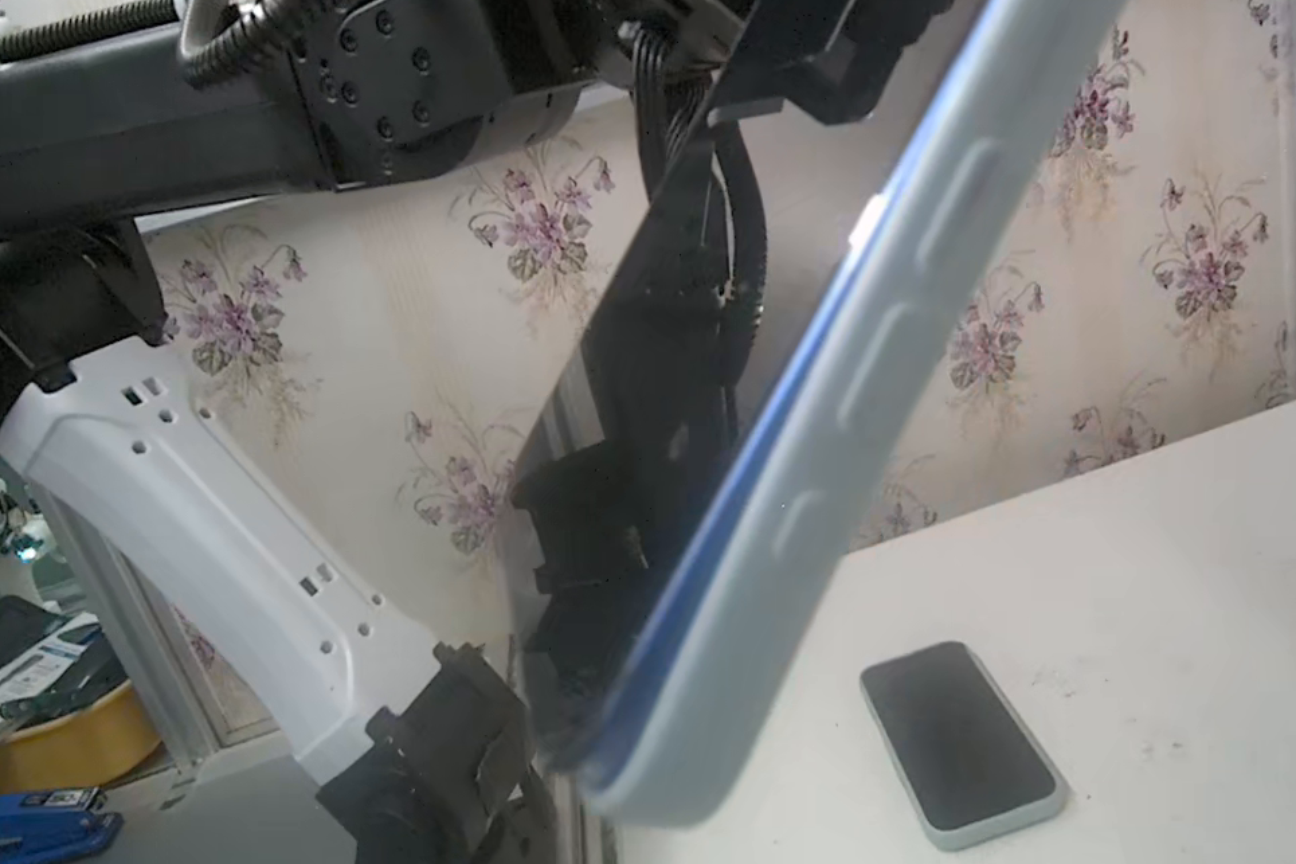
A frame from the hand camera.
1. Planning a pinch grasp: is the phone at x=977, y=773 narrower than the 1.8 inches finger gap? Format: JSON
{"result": false}
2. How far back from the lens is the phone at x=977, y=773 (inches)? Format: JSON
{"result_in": 19.2}
